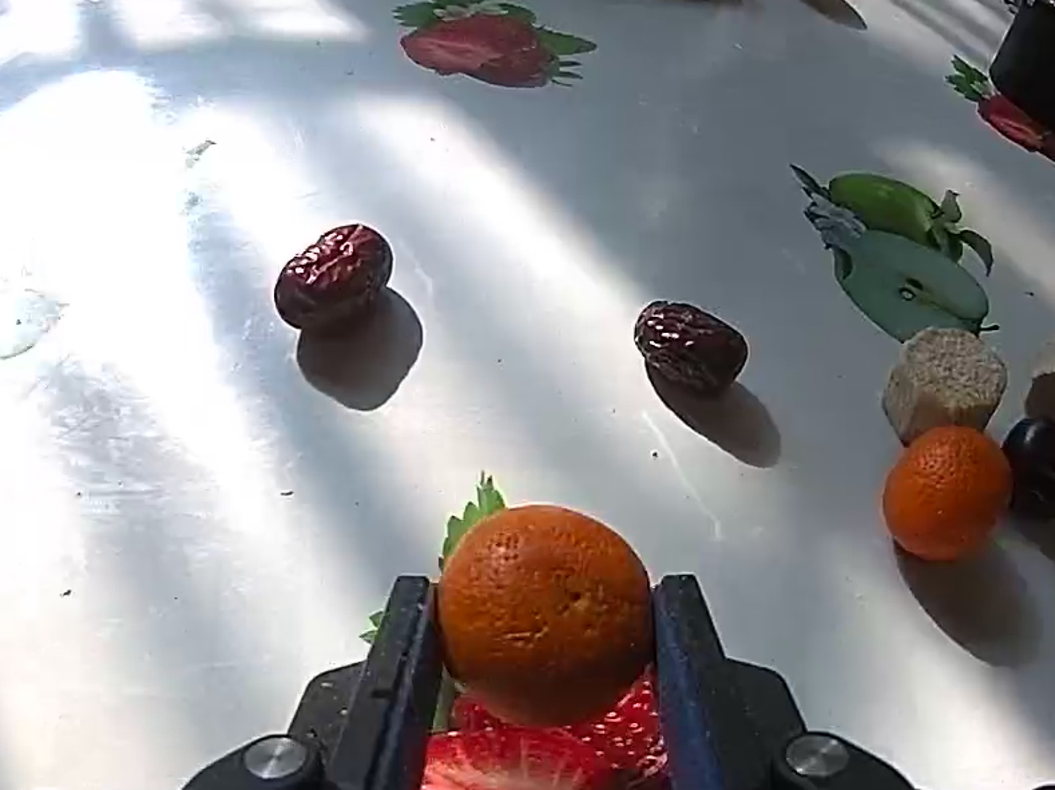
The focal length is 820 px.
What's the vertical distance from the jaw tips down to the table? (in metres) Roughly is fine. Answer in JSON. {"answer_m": 0.03}
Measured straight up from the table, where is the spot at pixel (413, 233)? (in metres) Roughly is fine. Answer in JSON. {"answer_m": 0.00}
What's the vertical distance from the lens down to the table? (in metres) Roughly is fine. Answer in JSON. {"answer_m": 0.15}
